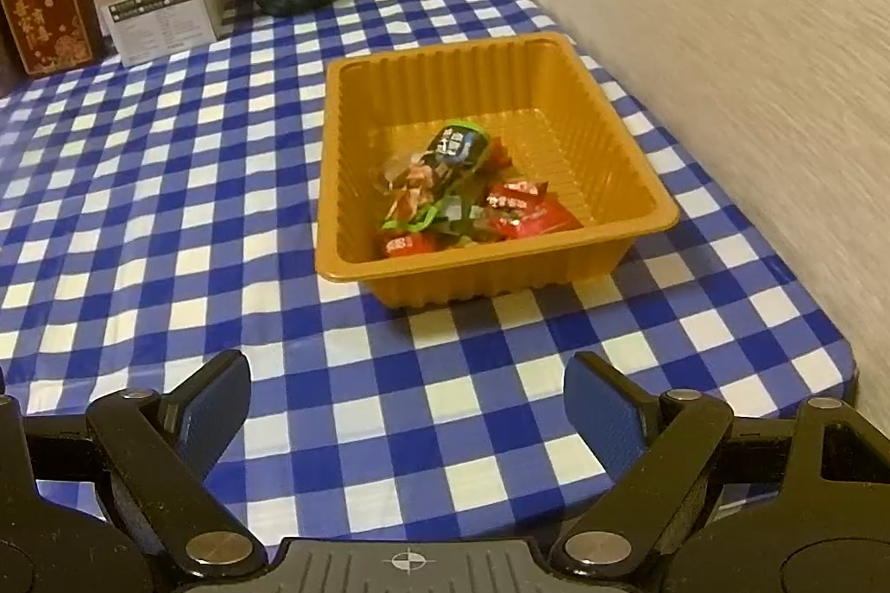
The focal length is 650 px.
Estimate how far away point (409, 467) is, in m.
0.33
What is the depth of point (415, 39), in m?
0.72
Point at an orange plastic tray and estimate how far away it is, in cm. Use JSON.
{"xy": [527, 91], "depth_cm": 57.0}
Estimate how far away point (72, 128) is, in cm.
66.9
